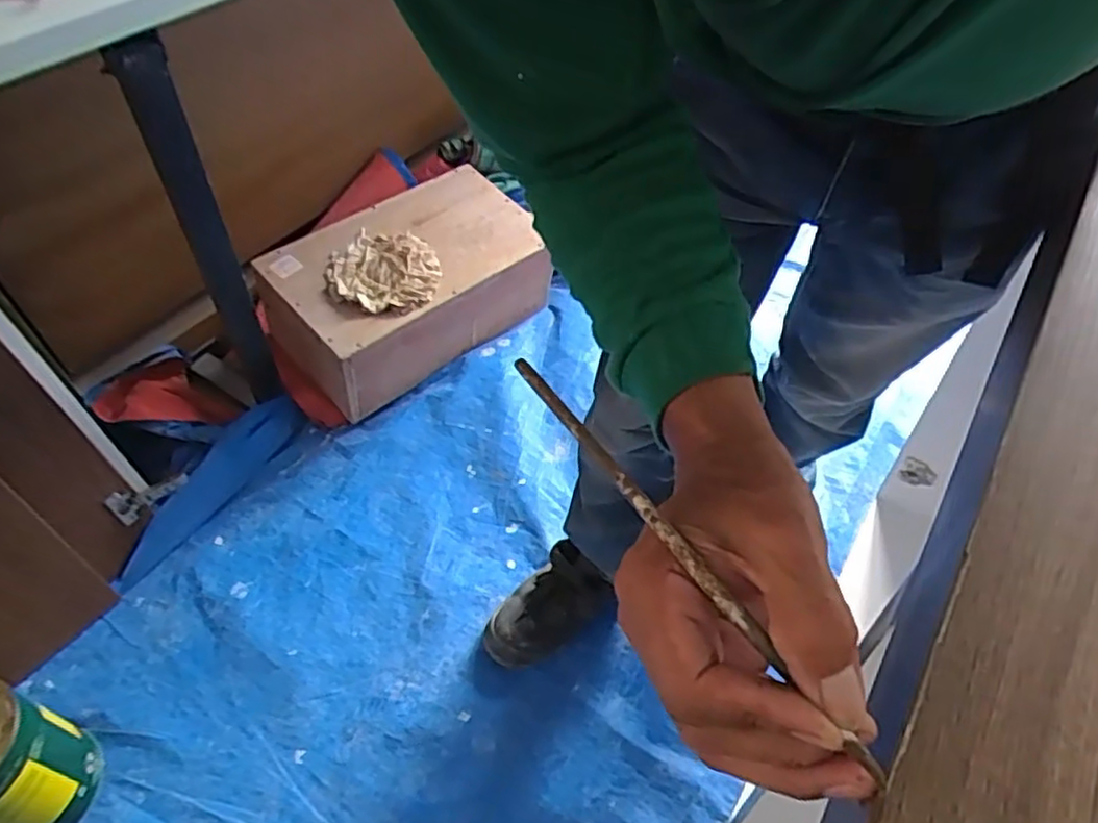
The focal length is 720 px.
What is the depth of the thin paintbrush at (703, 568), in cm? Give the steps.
Edge pixels: (518, 359), (885, 787)
Physical span across the line of sight ≈ 20.2 cm
Span in pixels = √((885 − 518)² + (787 − 359)²) = 564 px
Depth = focal length × physical span / span in pixels = 720 × 20.2 / 564 = 25.8 cm
